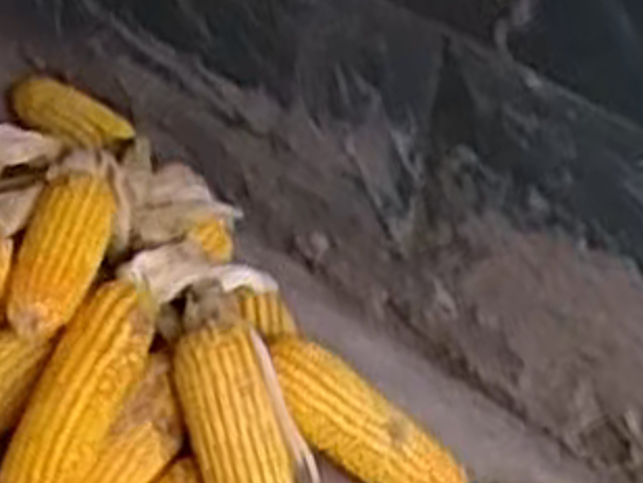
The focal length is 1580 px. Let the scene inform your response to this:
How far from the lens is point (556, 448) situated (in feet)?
3.90

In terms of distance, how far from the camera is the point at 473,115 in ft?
3.49

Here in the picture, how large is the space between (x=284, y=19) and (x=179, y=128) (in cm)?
21.0

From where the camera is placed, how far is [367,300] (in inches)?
50.54

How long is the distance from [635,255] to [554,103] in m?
0.11

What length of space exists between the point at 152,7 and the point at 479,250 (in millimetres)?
353

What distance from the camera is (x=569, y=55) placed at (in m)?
1.00

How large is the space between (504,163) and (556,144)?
0.153 ft

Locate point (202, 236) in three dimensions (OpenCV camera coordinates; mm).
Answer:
(-89, -4, 1187)

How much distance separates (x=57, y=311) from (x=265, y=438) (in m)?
0.17

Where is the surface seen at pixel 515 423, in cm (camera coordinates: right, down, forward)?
(14.5, 13.7, 120.8)

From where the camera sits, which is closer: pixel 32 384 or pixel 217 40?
pixel 32 384

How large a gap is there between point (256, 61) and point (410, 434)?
0.31 m

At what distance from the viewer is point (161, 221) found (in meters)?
1.17

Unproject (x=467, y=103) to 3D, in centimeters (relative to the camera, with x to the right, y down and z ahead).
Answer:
(9.7, -9.2, 106.6)

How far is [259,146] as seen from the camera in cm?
128.2

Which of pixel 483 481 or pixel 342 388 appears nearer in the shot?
pixel 342 388

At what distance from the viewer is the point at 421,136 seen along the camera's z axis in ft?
3.67

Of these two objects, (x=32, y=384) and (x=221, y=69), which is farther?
(x=221, y=69)

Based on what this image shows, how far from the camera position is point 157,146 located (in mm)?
1305

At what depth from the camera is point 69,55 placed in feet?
4.59
